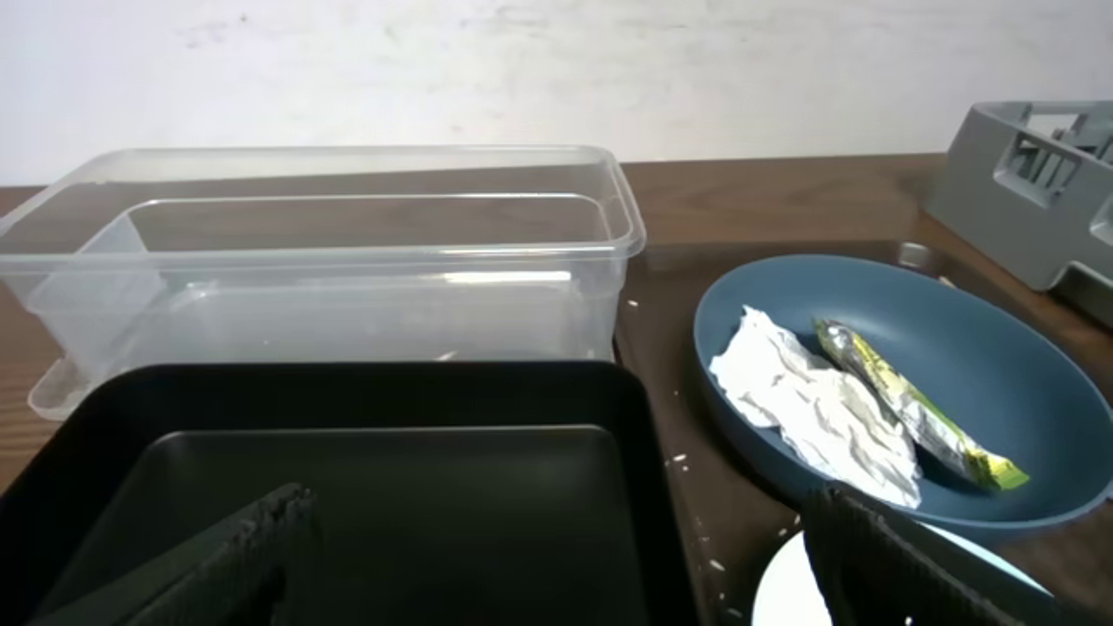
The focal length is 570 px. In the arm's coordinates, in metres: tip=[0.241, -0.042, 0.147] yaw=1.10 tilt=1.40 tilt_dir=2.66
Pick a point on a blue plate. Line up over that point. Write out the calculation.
Blue plate: at (1002, 381)
Where the gripper would land: below the image
Error right in the image ≈ 0.259 m
Error up in the image ≈ 0.179 m
Image right, in the arm's axes = (cos(yaw), sin(yaw)) = (cos(1.10), sin(1.10)) = (0.454, 0.891)
Image up, in the arm's axes = (-sin(yaw), cos(yaw)) = (-0.891, 0.454)
Move = error right · image right + error up · image up = 0.259 · (0.454, 0.891) + 0.179 · (-0.891, 0.454) = (-0.042, 0.312) m
Target = tip + move = (0.241, -0.042) + (-0.042, 0.312) = (0.199, 0.270) m
Distance to move = √((-0.042)² + 0.312²) = 0.315 m
Already lined up (within 0.02 m)? 0.315 ≥ 0.02, so no
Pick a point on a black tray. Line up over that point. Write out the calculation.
Black tray: at (480, 470)
Where the gripper would land: below the image
Error right in the image ≈ -0.033 m
Error up in the image ≈ 0.128 m
Image right, in the arm's axes = (cos(yaw), sin(yaw)) = (cos(1.10), sin(1.10)) = (0.454, 0.891)
Image up, in the arm's axes = (-sin(yaw), cos(yaw)) = (-0.891, 0.454)
Move = error right · image right + error up · image up = -0.033 · (0.454, 0.891) + 0.128 · (-0.891, 0.454) = (-0.129, 0.029) m
Target = tip + move = (0.241, -0.042) + (-0.129, 0.029) = (0.112, -0.013) m
Distance to move = √((-0.129)² + 0.029²) = 0.132 m
Already lined up (within 0.02 m)? 0.132 ≥ 0.02, so no
